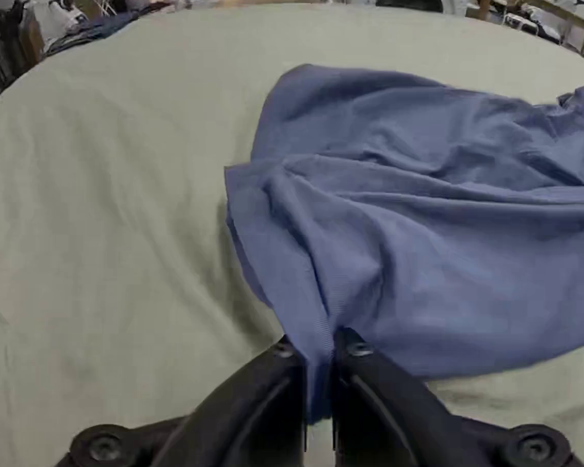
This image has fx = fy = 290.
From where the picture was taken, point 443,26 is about 568 mm away.
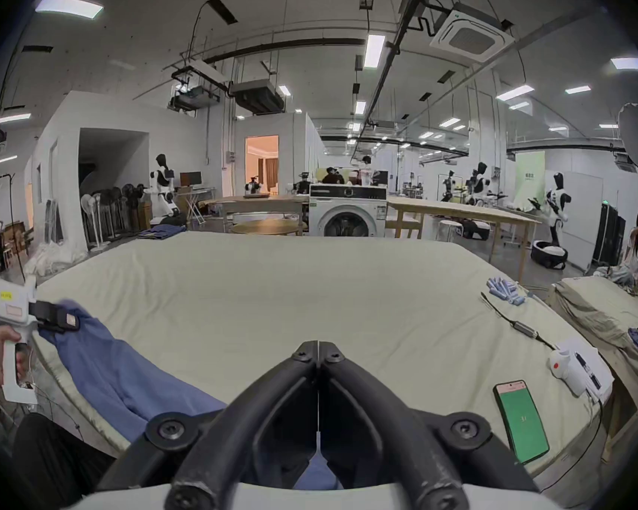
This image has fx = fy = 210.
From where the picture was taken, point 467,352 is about 324 mm away.
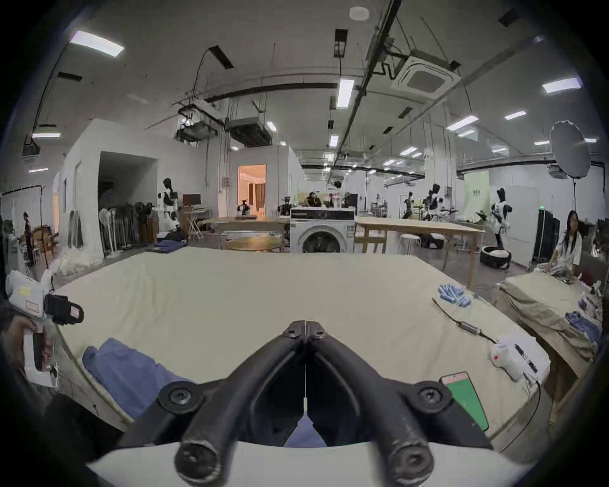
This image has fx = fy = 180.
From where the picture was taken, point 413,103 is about 4662 mm away.
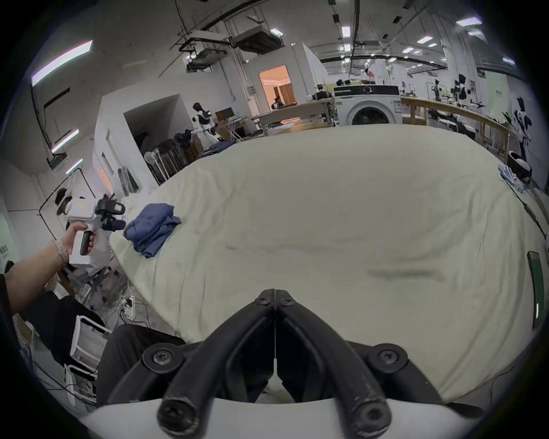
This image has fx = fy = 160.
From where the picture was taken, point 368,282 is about 160 mm away.
